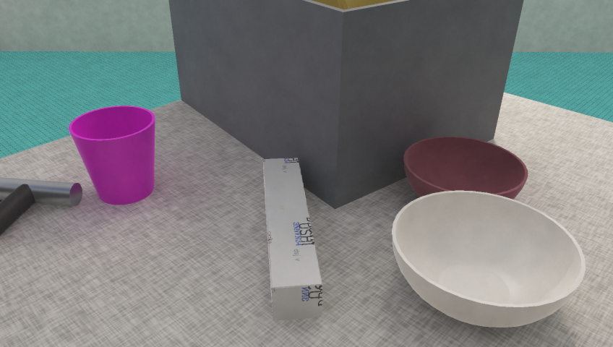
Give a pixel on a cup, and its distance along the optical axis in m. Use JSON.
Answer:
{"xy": [118, 157], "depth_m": 0.546}

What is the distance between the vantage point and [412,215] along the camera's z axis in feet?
1.621

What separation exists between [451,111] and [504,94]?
0.977 ft

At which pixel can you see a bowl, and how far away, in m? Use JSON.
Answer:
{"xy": [486, 257], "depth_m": 0.500}

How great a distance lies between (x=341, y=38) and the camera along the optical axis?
0.483 metres

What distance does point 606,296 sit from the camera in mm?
465

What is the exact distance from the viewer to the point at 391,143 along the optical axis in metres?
0.596

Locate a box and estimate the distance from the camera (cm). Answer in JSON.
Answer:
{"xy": [290, 243], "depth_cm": 46.7}

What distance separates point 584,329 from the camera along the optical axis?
0.431 meters

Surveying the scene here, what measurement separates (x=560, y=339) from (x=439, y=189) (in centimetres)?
17.5

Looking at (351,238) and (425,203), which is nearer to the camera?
(425,203)

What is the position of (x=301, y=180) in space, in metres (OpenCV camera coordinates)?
(-0.006, 0.008, 0.562)

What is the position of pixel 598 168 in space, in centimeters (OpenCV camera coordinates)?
(38.0, -0.6, 66.6)

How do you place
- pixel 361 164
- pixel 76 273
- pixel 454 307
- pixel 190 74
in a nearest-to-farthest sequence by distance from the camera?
pixel 454 307, pixel 76 273, pixel 361 164, pixel 190 74

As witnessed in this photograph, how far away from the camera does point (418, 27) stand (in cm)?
54.1

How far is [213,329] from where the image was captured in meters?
0.429

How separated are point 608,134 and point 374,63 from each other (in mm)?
446

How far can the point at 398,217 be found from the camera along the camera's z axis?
468 mm

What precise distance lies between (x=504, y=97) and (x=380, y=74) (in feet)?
1.402

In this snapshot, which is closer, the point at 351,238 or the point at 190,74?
the point at 351,238
